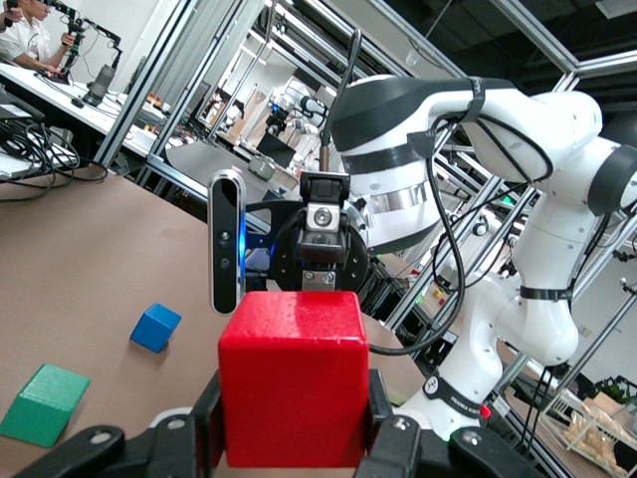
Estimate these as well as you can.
<question>I'm curious how wide the blue block at (157, 323) is. Answer in centimeters.</question>
<answer>5.3 centimetres</answer>
<question>What is the depth value of the red block at (293, 348), in centimeters?</question>
<answer>12.5 centimetres</answer>
<question>Estimate the distance that separates the red block at (293, 348) and the blue block at (157, 323). Answer in centimeters.</question>
<answer>54.1 centimetres</answer>
